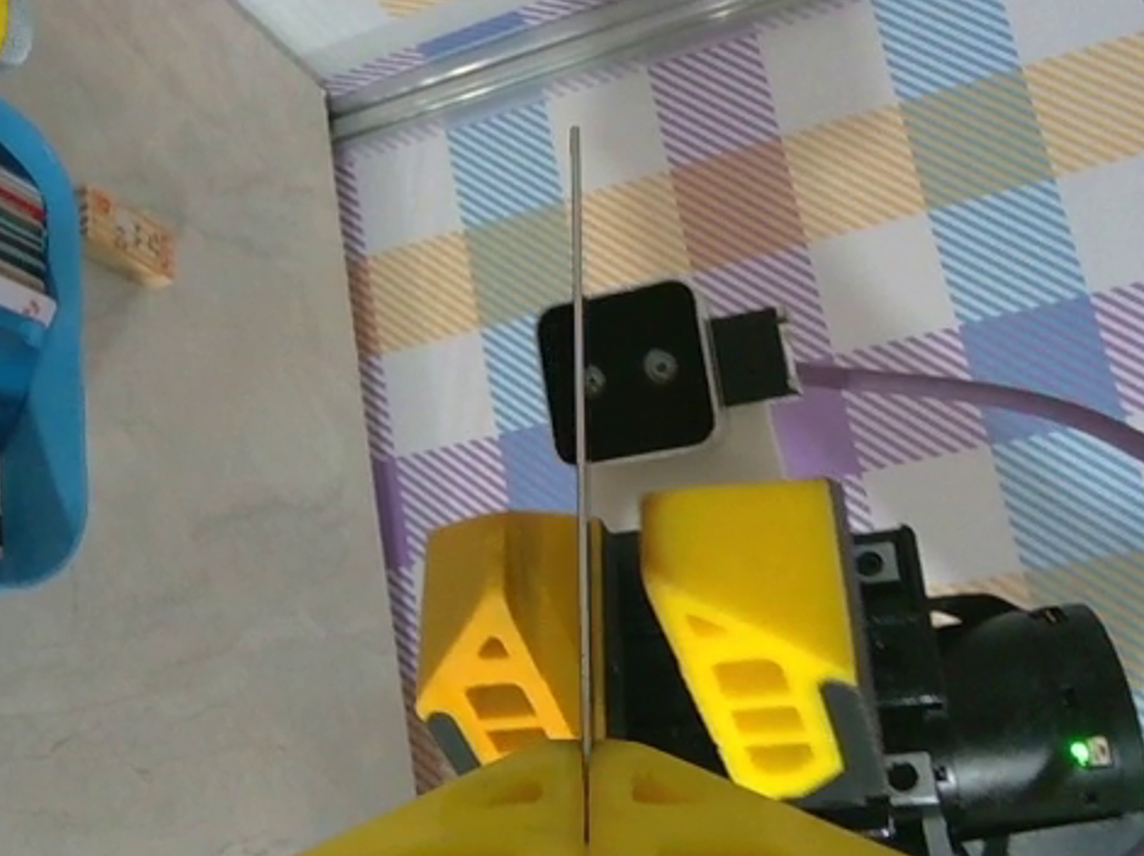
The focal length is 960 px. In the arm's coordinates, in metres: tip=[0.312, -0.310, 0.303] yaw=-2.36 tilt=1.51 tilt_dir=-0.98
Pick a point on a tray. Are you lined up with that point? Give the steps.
Tray: at (69, 407)
Spot straight below the gripper: left of the picture
Error right in the picture ≈ 0.063 m
Error up in the picture ≈ 0.247 m
Picture right, in the arm's axes = (cos(yaw), sin(yaw)) = (cos(-2.36), sin(-2.36)) = (-0.710, -0.704)
Picture up, in the arm's axes = (-sin(yaw), cos(yaw)) = (0.704, -0.710)
Move = error right × picture right + error up × picture up = 0.063 × (-0.710, -0.704) + 0.247 × (0.704, -0.710) = (0.129, -0.220) m
Target = tip + move = (0.312, -0.310) + (0.129, -0.220) = (0.441, -0.530) m
Length of the move = √(0.129² + (-0.220)²) = 0.255 m
Lined up (within 0.02 m)? 0.255 ≥ 0.02, so no
